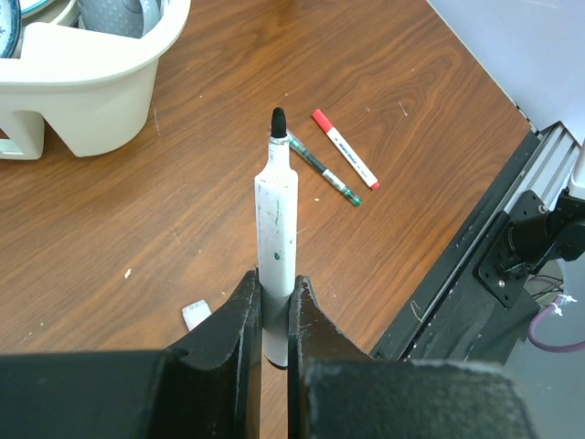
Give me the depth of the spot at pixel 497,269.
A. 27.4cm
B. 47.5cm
B. 47.5cm
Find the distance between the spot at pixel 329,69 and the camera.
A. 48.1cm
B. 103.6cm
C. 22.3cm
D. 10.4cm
A. 48.1cm
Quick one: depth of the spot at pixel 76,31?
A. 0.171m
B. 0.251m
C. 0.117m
B. 0.251m
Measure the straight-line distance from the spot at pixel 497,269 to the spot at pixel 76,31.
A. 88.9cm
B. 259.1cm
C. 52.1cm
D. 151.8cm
C. 52.1cm
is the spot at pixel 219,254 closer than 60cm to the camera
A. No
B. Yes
B. Yes
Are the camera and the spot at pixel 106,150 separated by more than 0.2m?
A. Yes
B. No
A. Yes
